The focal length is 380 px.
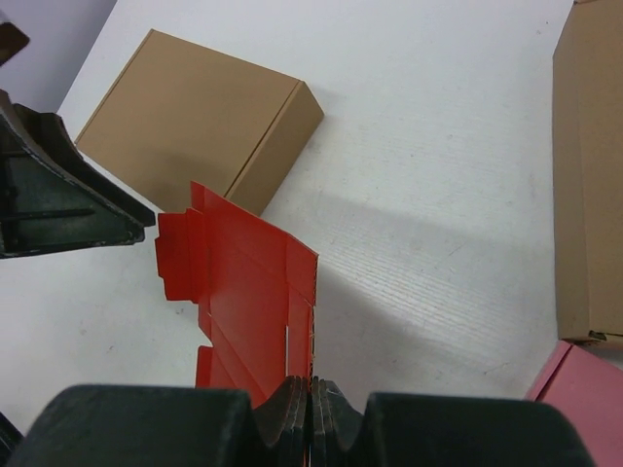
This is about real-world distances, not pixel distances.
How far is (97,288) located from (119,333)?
0.073m

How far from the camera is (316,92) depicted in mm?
434

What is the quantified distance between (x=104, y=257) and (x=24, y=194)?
11.08 inches

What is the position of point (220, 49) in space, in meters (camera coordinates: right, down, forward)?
(-0.121, -0.250, 0.519)

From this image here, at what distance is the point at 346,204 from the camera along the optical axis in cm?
38.0

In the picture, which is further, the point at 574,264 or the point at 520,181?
the point at 520,181

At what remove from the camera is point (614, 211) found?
237mm

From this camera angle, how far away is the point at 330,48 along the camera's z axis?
17.52 inches

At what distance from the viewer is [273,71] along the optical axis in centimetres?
38.2

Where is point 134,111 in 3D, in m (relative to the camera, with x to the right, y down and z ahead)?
(-0.206, -0.143, 0.449)

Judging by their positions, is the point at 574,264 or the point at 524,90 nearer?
the point at 574,264

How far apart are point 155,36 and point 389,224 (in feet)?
1.239

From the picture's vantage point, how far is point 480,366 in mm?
294

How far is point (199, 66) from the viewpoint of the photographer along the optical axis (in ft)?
1.397

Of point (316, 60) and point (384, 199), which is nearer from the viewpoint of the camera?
point (384, 199)

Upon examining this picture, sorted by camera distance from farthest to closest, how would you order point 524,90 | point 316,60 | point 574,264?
1. point 316,60
2. point 524,90
3. point 574,264

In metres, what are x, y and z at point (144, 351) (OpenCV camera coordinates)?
(-0.183, 0.133, 0.422)

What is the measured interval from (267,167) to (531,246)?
0.246 metres

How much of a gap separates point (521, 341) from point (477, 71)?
25.1 centimetres

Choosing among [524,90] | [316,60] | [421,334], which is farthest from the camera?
[316,60]

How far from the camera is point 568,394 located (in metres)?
0.248

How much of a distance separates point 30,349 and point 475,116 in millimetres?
596

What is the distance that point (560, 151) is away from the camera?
0.299 metres
